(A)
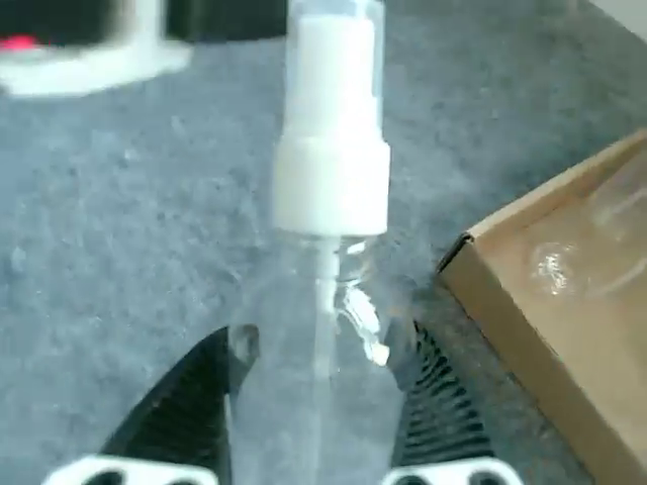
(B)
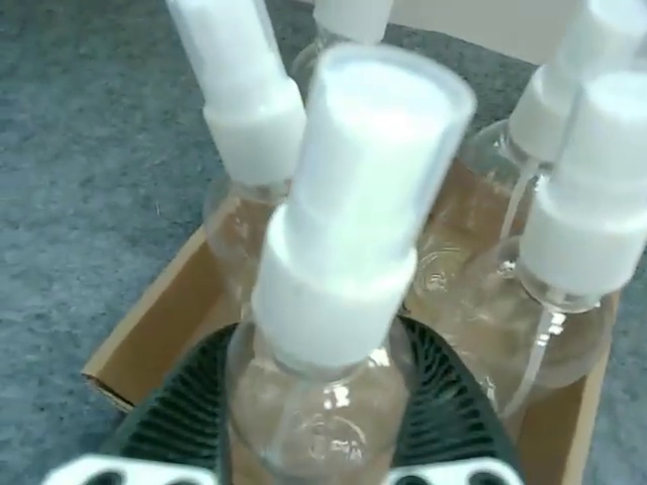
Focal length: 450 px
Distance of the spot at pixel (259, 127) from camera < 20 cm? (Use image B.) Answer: yes
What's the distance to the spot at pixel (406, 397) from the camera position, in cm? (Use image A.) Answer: 9.5
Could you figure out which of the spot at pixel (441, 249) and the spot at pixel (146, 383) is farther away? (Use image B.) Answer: spot at pixel (441, 249)
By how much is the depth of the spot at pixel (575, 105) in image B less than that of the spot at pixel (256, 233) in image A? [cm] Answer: 14.5
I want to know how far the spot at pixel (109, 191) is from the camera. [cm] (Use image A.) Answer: 23.2
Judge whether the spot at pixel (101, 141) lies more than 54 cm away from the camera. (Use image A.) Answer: no
